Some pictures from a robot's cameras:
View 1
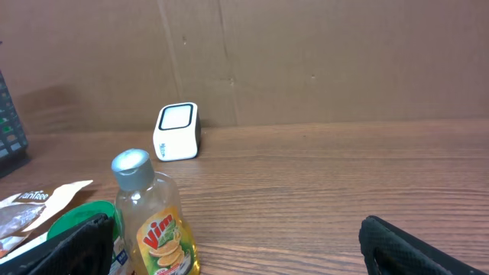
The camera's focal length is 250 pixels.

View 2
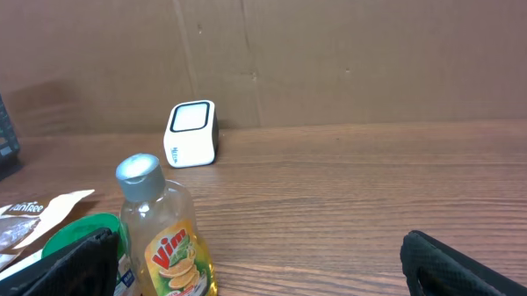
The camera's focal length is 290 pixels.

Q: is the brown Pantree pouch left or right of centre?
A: left
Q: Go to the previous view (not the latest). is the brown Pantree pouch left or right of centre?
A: left
